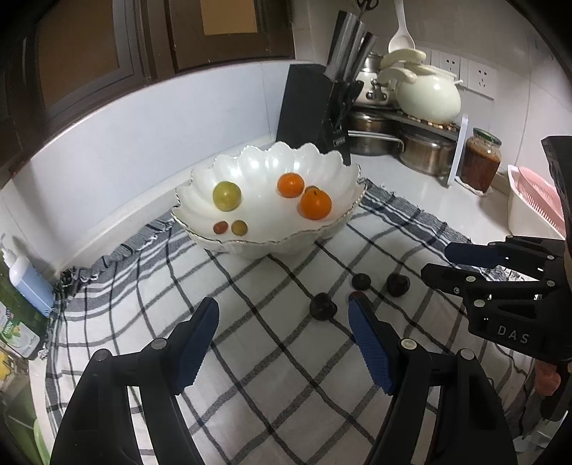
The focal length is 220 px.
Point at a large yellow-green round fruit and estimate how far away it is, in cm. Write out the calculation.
Pixel: (227, 196)
Endpoints: (212, 196), (241, 196)
Apparent size = 241 - 212 = 29 px
True size ≈ 4.7 cm
Distance from the camera = focal length × true size / apparent size = 220 × 4.7 / 29 = 35.7 cm
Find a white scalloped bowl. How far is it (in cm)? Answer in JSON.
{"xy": [277, 230], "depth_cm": 31.6}
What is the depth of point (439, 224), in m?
0.29
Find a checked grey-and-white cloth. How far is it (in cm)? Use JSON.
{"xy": [282, 388], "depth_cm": 17.1}
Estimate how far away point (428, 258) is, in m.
0.26
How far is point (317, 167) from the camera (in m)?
0.38
